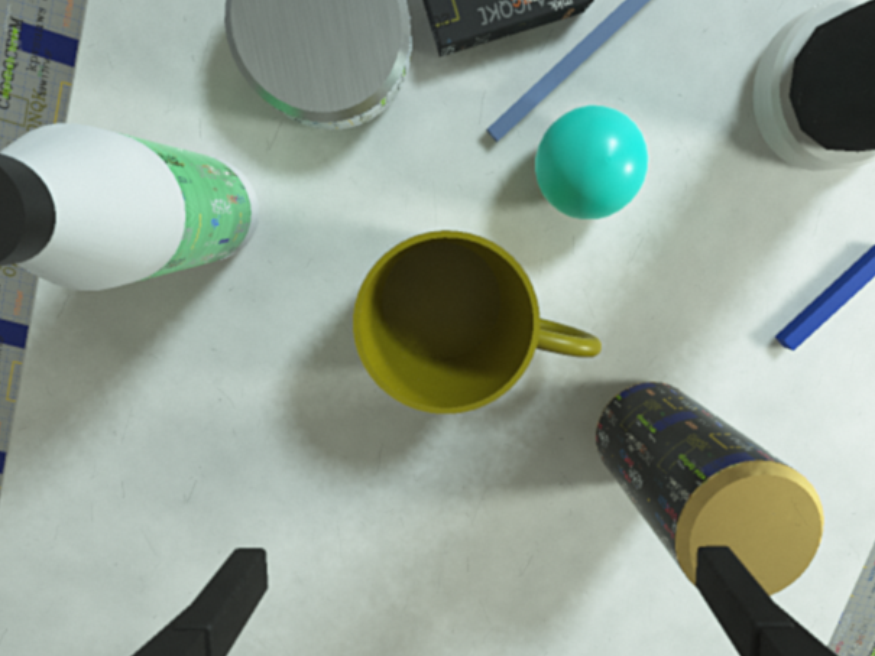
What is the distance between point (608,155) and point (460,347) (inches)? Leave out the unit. 5
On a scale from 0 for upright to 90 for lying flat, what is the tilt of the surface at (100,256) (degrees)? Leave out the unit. 23
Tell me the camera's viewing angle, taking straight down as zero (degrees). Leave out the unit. 12
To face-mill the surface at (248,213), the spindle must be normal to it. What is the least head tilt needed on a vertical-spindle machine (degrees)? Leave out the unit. 90
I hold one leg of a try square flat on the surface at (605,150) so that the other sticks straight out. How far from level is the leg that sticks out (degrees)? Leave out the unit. 82
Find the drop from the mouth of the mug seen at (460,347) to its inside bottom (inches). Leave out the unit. 3
